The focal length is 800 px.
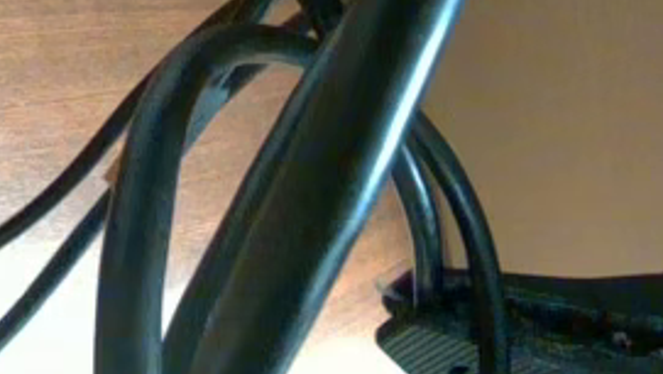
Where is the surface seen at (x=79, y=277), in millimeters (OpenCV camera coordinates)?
(-164, 59, 501)

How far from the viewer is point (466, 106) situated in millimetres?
882

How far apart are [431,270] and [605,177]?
70.3 centimetres

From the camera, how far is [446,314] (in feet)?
0.542

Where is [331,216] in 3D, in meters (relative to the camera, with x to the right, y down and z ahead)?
(0.000, 0.002, 0.069)

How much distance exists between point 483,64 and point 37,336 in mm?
558

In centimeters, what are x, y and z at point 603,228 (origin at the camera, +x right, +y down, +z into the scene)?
(25.6, 3.9, 83.1)

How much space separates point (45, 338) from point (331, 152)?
1.491ft

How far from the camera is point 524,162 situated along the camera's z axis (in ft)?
2.825

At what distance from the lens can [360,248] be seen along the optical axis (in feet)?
2.543

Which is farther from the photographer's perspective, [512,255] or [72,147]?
[512,255]

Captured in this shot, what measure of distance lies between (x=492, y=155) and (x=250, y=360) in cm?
82.7

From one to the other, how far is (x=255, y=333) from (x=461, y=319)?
0.329ft

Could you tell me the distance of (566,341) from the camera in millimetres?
166

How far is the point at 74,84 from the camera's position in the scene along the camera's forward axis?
51.2 centimetres

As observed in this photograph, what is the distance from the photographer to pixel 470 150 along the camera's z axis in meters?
0.889

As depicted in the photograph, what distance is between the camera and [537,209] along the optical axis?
0.863 m

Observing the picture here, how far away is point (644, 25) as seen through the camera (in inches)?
30.51

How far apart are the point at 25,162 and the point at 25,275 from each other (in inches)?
2.77
